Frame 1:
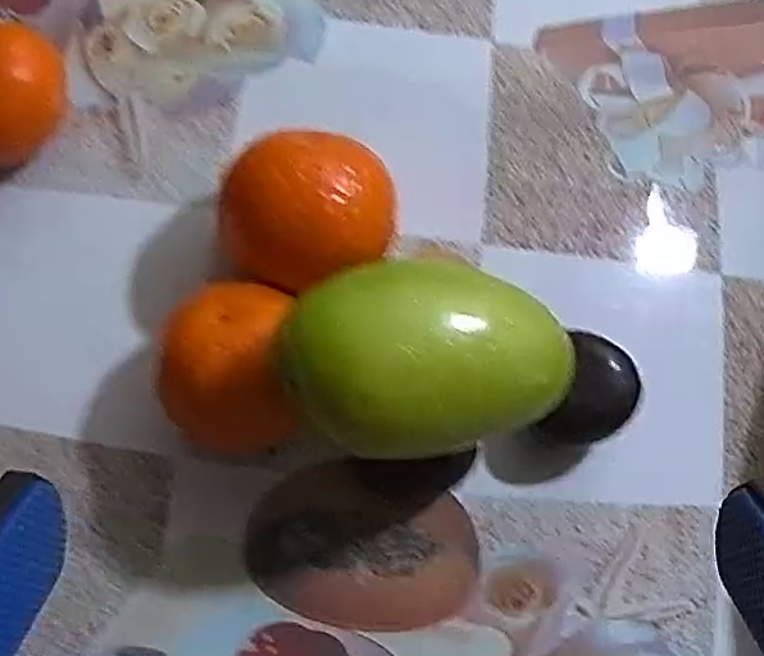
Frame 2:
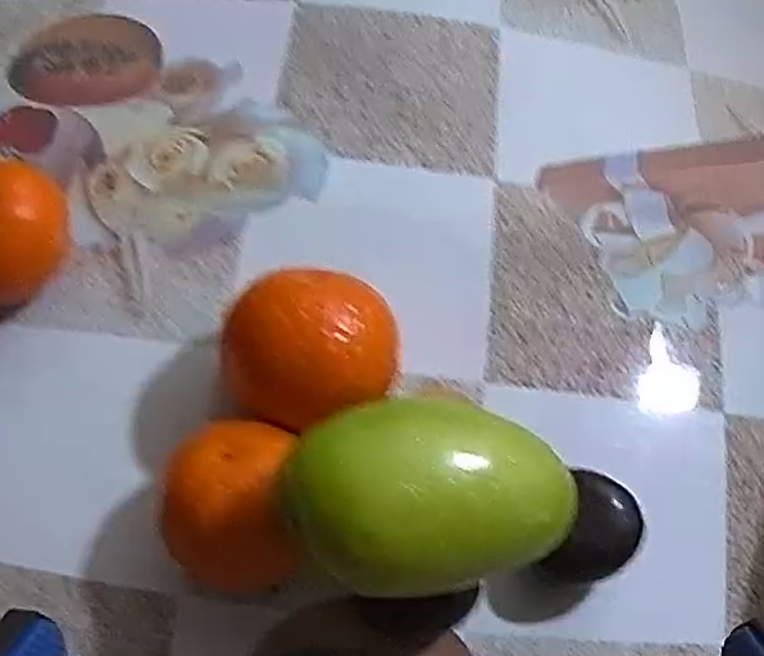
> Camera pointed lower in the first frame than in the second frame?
yes
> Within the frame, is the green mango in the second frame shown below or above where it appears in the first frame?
below
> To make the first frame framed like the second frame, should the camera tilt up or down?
up
